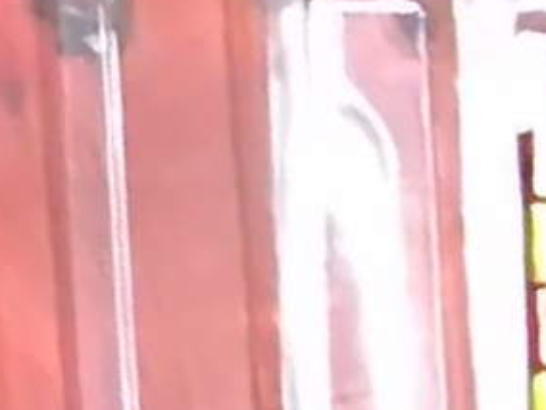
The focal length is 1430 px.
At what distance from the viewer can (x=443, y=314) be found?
0.30 meters

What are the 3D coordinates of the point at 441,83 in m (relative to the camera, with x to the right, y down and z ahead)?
(0.034, -0.025, 0.305)

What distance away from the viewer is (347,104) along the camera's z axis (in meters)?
0.30

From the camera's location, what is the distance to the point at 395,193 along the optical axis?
0.991 feet

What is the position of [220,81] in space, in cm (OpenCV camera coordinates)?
(-1.1, -2.6, 30.5)

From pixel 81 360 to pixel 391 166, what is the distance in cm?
7.6

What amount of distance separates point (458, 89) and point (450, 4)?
0.02 meters

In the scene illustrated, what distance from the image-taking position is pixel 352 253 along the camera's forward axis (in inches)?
11.78

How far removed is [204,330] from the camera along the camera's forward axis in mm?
294

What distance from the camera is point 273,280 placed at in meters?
0.30

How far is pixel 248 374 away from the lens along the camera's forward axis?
0.958ft

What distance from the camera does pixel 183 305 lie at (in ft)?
0.97

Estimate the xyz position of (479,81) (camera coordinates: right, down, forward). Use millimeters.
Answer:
(42, -25, 306)

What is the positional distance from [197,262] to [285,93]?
40 millimetres

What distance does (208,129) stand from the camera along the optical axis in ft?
0.99
